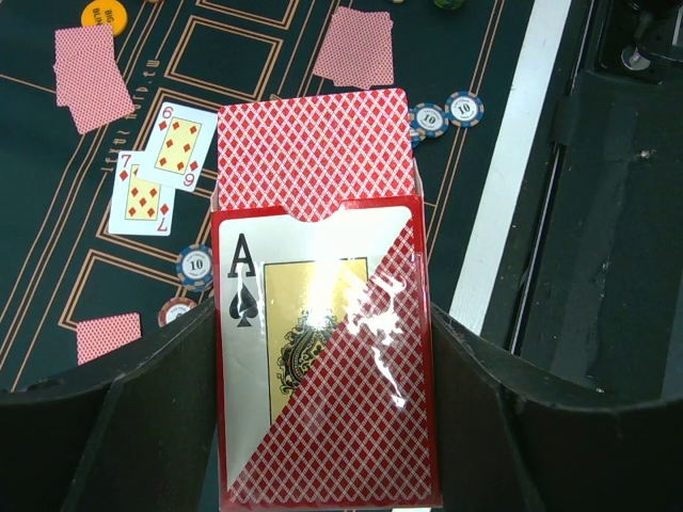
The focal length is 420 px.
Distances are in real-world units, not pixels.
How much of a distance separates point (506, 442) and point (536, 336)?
0.409 metres

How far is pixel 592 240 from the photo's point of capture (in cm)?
40.9

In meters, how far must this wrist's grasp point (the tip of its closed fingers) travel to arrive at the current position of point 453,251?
0.285

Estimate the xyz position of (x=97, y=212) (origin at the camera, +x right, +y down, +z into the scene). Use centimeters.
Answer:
(-24.3, -4.8, 41.9)

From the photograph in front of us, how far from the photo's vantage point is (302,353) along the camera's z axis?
0.123 m

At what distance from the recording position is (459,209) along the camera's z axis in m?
0.415

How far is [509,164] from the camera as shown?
1.390ft

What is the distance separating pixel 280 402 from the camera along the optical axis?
11.6cm

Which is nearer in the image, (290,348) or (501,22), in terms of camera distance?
(290,348)

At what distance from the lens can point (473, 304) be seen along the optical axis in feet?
1.311

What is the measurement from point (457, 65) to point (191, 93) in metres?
0.282

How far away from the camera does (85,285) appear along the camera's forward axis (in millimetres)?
407

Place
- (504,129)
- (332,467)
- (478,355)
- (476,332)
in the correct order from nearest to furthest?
(478,355) → (332,467) → (476,332) → (504,129)

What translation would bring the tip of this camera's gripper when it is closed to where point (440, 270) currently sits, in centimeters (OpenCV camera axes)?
(10.2, -0.8, 25.6)

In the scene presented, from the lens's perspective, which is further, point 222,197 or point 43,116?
point 43,116

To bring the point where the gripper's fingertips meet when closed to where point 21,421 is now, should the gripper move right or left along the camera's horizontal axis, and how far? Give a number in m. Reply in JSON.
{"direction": "left", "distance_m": 0.019}

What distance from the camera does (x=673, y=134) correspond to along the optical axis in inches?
16.70

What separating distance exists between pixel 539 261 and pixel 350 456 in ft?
1.155

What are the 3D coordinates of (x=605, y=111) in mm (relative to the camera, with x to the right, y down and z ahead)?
(277, -155, 431)

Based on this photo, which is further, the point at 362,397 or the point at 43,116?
the point at 43,116

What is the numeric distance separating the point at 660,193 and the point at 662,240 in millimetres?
48

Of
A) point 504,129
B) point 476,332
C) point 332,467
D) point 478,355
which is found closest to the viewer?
point 478,355

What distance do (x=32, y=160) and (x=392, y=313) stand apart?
18.42 inches

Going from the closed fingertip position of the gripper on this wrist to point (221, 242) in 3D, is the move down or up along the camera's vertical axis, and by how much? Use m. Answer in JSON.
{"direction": "up", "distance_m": 0.023}

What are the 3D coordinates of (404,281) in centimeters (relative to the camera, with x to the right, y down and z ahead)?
(1.9, 0.6, 12.4)

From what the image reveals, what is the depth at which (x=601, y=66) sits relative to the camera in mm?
438

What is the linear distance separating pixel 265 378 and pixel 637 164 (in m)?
0.472
